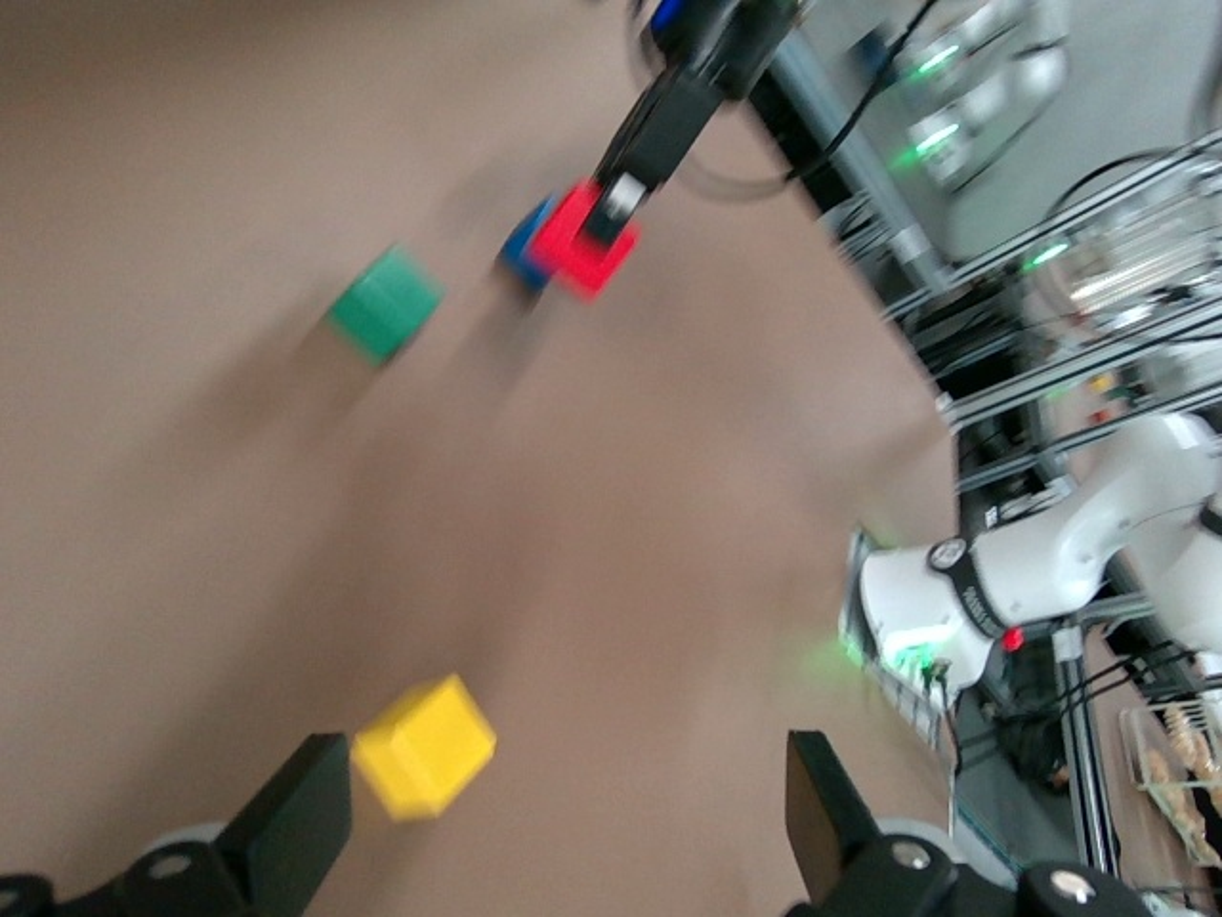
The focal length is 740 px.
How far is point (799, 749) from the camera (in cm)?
14.0
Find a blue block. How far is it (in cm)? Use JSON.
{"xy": [516, 253], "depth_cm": 68.8}
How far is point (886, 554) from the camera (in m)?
0.962
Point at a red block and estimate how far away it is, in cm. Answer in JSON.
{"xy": [579, 258], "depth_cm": 50.1}
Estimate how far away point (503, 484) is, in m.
0.590
